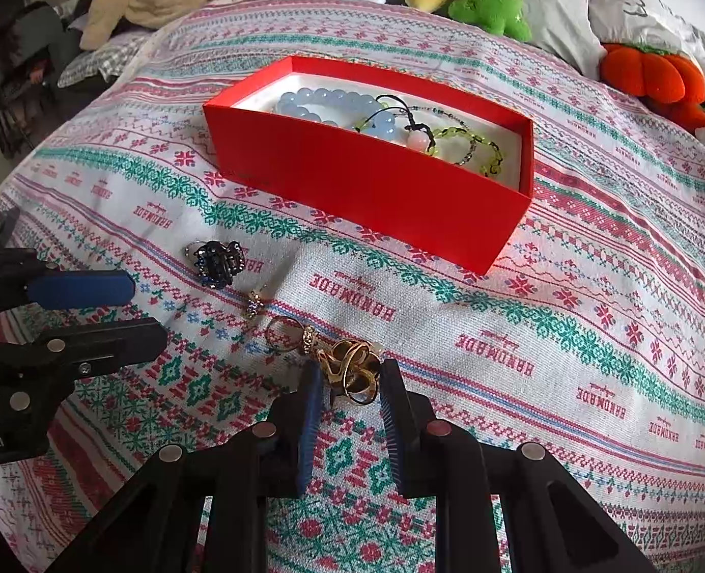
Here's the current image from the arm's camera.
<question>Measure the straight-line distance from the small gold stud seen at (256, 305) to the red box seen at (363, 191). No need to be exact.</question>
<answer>8 cm</answer>
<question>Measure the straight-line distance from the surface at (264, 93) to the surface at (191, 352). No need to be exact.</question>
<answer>17 cm</answer>
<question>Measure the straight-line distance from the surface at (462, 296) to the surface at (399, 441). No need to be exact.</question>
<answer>9 cm</answer>
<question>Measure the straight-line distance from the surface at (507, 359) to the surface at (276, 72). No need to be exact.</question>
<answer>23 cm</answer>
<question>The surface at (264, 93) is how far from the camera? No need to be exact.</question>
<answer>18 cm</answer>
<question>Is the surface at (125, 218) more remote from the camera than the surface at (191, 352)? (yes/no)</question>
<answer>yes</answer>
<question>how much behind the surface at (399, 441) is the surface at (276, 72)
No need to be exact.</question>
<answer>11 cm</answer>
